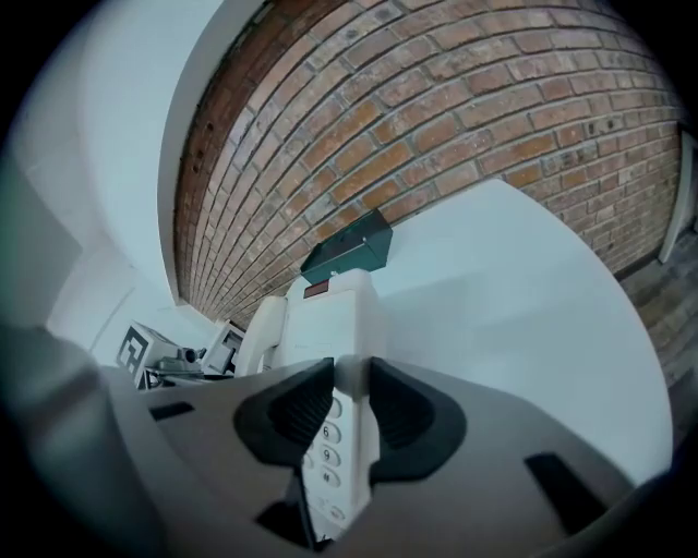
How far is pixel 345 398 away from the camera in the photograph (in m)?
0.103

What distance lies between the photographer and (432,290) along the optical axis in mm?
235

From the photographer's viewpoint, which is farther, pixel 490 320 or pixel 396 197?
pixel 396 197

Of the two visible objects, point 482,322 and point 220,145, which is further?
point 220,145

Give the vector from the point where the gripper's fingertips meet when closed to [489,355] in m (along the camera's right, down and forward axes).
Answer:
(0.153, 0.030, 0.028)

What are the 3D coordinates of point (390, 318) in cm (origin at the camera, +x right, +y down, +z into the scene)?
(6.4, 6.5, 25.4)

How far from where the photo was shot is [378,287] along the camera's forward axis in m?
0.318

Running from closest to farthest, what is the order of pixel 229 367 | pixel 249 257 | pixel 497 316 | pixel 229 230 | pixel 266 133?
pixel 497 316, pixel 266 133, pixel 229 230, pixel 249 257, pixel 229 367

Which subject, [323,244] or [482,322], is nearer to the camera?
[482,322]

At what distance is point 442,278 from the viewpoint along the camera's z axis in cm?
23.5

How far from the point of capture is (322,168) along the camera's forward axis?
0.383m

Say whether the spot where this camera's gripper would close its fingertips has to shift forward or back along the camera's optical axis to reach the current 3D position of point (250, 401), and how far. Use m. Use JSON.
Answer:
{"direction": "back", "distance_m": 0.055}

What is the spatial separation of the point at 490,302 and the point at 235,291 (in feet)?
4.251

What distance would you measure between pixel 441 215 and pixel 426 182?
0.303ft

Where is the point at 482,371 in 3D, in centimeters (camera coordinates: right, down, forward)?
(13.6, 9.7, 13.0)

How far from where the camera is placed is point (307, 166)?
1.265ft

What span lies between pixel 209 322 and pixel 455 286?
2996 millimetres

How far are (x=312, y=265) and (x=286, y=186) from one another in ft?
0.825

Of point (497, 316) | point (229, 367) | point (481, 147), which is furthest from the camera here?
point (229, 367)

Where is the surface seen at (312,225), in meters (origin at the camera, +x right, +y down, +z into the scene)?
(-0.124, -0.170, 0.513)

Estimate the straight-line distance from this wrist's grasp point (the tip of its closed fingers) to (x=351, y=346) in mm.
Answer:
10

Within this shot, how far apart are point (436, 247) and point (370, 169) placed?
0.251 metres

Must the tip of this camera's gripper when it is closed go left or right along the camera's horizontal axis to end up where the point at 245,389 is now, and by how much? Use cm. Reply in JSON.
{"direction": "left", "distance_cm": 4.0}

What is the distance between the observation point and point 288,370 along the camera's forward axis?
8.8 cm

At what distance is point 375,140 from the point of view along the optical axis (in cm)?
31.1

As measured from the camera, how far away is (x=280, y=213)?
0.506 metres

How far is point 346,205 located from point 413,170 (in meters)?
0.199
